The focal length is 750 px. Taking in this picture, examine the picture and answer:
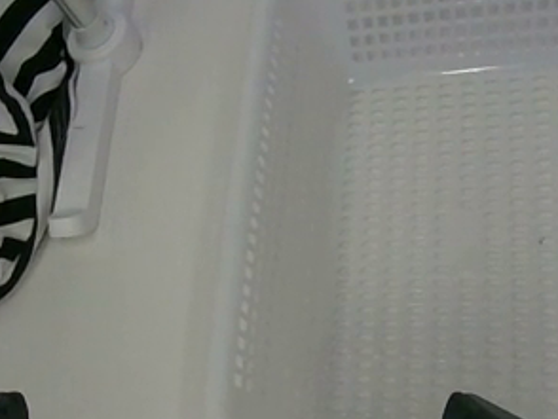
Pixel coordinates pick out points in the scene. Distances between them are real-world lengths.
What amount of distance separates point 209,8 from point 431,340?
34.6 centimetres

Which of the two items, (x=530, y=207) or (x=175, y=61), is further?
(x=175, y=61)

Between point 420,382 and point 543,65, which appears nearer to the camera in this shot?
point 420,382

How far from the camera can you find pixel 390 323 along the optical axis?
47.9 cm

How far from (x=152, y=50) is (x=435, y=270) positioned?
0.312 metres

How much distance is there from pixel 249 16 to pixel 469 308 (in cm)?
31.0

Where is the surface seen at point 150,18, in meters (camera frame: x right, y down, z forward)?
(-0.111, -0.163, 0.662)

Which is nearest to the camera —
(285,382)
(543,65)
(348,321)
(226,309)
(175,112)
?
(226,309)

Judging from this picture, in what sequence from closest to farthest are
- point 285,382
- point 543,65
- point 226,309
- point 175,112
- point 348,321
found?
point 226,309 < point 285,382 < point 348,321 < point 543,65 < point 175,112

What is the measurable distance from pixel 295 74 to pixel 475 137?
5.19 inches

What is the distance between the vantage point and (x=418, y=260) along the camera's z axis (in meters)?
0.495

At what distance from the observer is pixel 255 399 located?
40.2cm

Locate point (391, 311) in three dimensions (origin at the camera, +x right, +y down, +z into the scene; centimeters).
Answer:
(7.3, 6.7, 48.2)

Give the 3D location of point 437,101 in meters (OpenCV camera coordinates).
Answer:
(0.112, -0.075, 0.549)

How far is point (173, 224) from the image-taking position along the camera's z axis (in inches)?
21.92

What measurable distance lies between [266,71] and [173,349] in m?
0.196

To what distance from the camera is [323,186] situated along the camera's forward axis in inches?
20.56

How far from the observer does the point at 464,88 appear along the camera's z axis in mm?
548

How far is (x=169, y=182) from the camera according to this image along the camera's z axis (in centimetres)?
57.5

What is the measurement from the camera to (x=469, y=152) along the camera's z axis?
1.717ft

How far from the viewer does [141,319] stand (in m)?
0.526

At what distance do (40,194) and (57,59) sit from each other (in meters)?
0.130
